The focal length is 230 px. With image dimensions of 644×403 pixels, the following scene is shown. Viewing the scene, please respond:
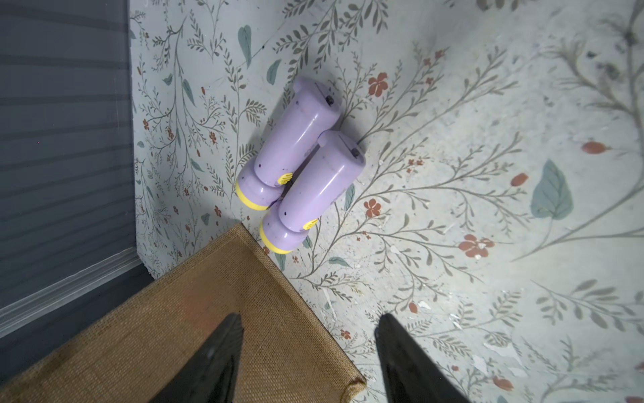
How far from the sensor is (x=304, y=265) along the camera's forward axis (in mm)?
273

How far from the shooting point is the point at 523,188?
0.135 m

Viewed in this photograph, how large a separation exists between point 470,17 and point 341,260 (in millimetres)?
198

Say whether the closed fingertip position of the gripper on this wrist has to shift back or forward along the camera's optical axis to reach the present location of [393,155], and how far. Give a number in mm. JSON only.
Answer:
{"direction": "forward", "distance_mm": 76}

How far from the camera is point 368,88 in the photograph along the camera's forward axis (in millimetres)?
166

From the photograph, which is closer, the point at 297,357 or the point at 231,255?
the point at 297,357

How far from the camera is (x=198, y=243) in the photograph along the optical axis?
0.424m

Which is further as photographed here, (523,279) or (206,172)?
(206,172)

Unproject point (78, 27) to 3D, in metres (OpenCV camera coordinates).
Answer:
(-0.319, -0.217, 0.307)

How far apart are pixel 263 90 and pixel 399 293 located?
0.727 ft

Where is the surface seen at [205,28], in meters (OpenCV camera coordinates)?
(-0.112, -0.165, 0.236)

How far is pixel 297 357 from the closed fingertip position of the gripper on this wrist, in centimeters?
20.2

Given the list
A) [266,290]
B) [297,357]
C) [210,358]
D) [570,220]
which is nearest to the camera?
[210,358]

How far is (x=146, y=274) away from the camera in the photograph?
0.753 metres

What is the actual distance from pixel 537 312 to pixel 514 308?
0.038ft

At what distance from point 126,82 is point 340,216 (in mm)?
448

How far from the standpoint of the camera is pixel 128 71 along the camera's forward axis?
15.32 inches

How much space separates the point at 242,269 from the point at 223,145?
0.485 feet

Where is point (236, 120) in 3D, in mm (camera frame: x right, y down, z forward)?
(-85, -82, 255)

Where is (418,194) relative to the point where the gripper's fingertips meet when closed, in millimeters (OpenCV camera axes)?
(80, -53, 75)

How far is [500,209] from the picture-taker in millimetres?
145

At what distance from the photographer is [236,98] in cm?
24.4

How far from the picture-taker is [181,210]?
0.416 m

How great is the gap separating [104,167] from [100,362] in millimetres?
441

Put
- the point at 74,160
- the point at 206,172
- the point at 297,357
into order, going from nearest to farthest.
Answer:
the point at 297,357, the point at 206,172, the point at 74,160

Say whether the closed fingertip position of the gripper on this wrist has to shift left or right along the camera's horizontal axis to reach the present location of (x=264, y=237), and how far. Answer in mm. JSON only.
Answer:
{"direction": "left", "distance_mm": 47}

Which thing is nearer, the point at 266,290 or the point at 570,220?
the point at 570,220
